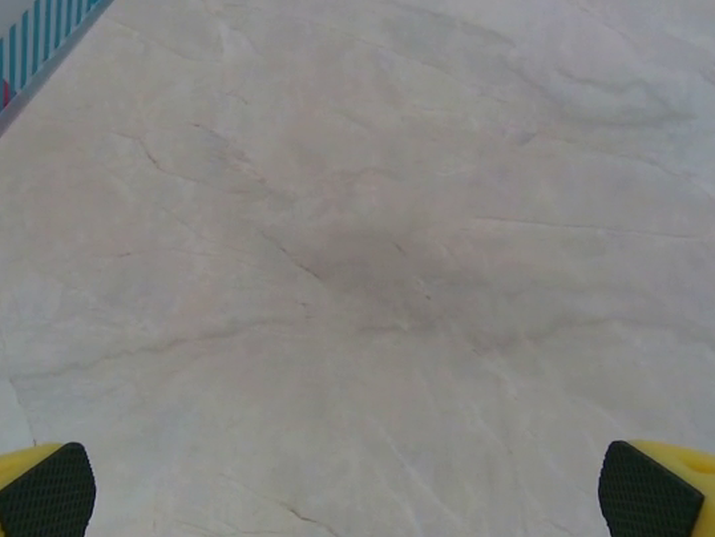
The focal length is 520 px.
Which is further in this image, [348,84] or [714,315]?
[348,84]

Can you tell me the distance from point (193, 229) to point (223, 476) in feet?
0.381

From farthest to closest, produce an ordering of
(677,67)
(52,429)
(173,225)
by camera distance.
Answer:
(677,67) > (173,225) > (52,429)

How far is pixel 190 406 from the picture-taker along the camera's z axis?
22.4 centimetres

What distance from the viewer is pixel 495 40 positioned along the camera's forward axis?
0.947ft

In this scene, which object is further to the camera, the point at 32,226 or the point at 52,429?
the point at 32,226

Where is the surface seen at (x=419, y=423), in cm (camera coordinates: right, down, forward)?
(2.6, 6.5, 21.9)

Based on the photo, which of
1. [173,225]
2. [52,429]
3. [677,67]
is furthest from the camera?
[677,67]

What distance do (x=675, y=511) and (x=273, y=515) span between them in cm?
16.9

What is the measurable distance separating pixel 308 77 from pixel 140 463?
21.0 centimetres

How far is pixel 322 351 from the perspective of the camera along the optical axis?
0.231 meters

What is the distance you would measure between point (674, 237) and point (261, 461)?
213 millimetres

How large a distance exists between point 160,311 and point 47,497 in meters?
0.169

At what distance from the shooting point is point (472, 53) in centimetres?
28.6

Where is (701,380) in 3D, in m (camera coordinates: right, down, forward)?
(0.145, 0.047, 0.222)

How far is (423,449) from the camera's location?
216mm

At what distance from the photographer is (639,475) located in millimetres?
83

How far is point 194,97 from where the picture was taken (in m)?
0.283

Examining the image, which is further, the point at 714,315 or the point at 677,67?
the point at 677,67

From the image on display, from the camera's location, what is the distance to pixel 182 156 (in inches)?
10.63

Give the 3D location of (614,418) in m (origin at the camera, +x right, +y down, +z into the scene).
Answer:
(0.107, 0.062, 0.218)

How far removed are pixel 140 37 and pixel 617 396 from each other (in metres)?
0.312

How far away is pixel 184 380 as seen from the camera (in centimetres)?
22.8
